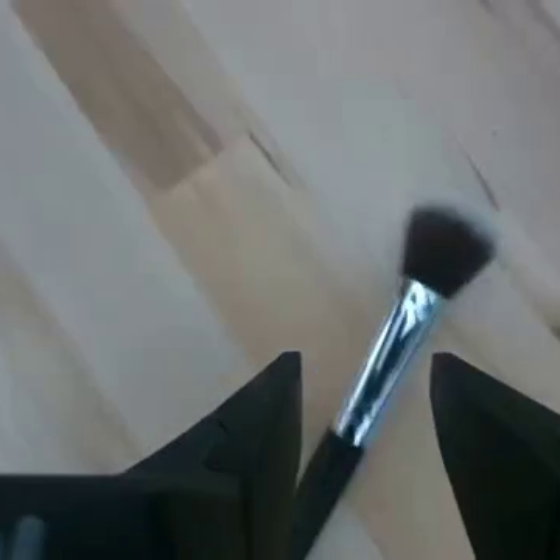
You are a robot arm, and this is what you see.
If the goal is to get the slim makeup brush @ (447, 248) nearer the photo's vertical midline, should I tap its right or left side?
Right.
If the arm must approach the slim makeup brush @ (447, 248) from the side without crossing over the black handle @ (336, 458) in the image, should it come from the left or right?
Right.
